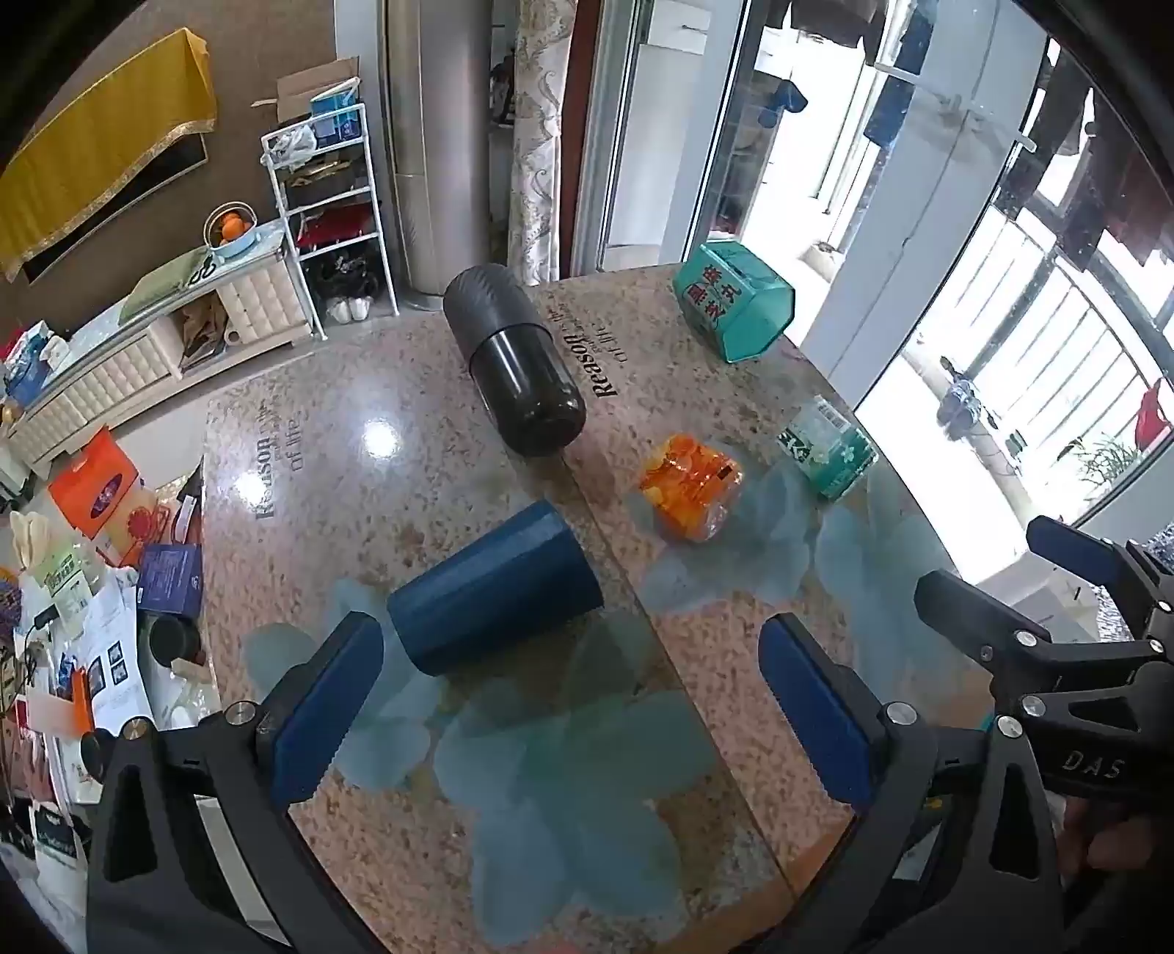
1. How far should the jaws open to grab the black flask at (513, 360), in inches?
2.8 in
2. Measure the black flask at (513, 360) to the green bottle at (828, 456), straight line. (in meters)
0.265 m
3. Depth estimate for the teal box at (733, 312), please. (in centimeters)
38.4 cm
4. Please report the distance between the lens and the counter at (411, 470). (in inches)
13.7 in
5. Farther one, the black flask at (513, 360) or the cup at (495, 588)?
The black flask
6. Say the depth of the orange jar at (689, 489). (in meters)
0.293 m
